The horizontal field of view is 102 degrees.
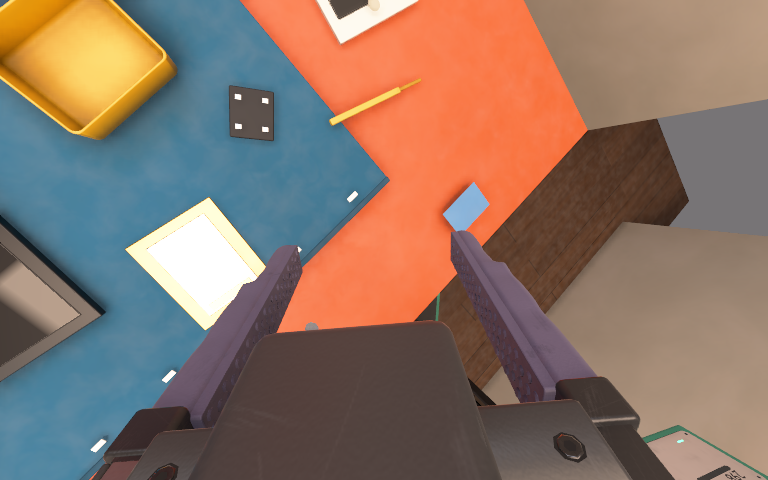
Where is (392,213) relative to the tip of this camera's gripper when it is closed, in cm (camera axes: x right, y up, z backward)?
(2.1, 5.6, -40.9)

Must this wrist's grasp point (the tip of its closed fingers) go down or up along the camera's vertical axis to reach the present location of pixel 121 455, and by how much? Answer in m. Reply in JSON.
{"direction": "down", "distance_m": 0.038}

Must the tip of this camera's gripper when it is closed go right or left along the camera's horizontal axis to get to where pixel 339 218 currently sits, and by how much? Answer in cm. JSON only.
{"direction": "left", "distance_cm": 7.0}

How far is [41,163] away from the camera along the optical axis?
0.386m

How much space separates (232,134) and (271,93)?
0.082 m

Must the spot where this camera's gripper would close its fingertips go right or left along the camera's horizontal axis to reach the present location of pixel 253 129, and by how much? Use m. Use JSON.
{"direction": "left", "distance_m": 0.185}

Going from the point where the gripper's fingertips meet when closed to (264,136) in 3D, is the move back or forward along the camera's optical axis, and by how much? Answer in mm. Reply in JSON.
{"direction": "forward", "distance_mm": 293}

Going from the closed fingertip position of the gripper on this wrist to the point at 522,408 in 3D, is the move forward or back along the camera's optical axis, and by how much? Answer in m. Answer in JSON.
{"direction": "back", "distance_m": 0.111}

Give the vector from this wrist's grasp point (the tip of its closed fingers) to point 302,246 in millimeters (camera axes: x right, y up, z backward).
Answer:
(-129, -4, -344)

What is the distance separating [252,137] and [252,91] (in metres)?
0.064

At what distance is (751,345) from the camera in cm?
114.2

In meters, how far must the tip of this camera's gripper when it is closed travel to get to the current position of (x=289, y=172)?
0.366

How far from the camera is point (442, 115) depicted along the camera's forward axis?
58.0cm

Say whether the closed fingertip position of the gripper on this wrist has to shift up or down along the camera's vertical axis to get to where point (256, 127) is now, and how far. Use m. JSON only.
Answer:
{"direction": "up", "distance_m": 0.171}

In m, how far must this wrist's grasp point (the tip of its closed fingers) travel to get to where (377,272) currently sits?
0.421

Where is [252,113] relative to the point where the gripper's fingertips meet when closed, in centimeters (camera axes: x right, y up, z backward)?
(-18.5, 18.9, -28.2)

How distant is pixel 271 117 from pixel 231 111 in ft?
0.175

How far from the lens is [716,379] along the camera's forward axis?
113.9 centimetres

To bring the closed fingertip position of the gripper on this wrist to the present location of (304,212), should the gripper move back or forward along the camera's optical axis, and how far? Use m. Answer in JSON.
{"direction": "forward", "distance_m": 0.336}

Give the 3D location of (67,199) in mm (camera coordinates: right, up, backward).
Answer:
(-406, 52, -400)
